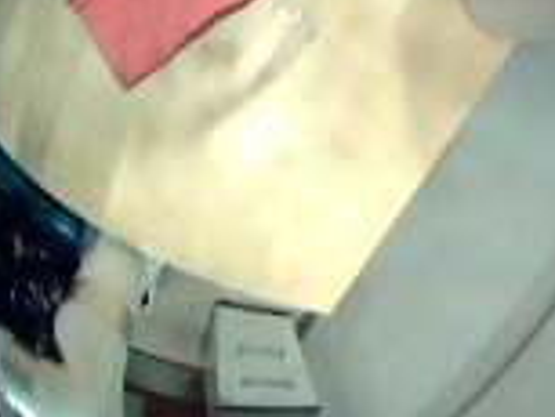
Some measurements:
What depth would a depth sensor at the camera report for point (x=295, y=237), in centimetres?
40.7 cm
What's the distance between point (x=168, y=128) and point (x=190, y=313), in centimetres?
133.2 cm
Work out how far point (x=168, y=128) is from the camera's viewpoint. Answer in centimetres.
33.0 cm
